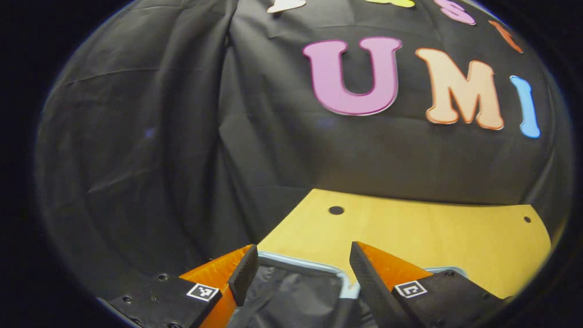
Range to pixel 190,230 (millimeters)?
609
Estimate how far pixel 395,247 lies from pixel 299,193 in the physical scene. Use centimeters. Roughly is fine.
45
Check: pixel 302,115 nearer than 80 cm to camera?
yep
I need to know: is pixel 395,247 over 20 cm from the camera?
yep
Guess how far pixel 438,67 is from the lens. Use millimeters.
343
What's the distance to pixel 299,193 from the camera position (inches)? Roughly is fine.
29
